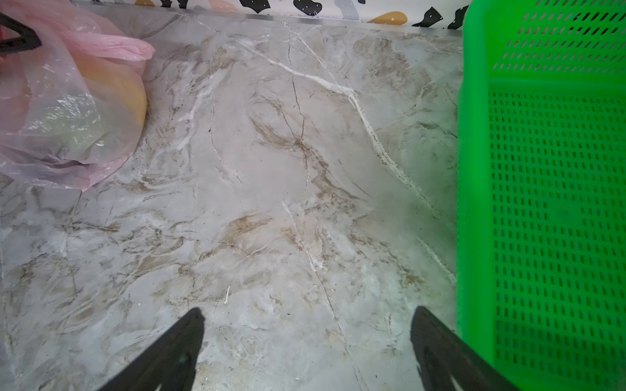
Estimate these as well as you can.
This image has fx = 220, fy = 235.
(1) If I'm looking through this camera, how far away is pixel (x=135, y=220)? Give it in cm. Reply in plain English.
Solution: It's 29.4 centimeters away.
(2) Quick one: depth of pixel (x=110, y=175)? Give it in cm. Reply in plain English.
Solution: Roughly 32.3 centimeters.
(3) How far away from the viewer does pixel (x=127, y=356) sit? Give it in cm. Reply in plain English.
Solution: Roughly 24.5 centimeters from the viewpoint.
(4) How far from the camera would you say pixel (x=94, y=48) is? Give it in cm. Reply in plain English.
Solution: It's roughly 27.8 centimeters from the lens.
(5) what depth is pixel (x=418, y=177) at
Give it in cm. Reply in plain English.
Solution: Pixel (x=418, y=177) sits about 25.7 centimeters away.
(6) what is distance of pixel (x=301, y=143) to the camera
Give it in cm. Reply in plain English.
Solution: That's 29.2 centimeters.
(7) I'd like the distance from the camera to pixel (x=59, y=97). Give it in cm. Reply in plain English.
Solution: 25.1 centimeters from the camera.
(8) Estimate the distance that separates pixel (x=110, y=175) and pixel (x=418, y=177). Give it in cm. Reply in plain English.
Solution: 42.6 centimeters
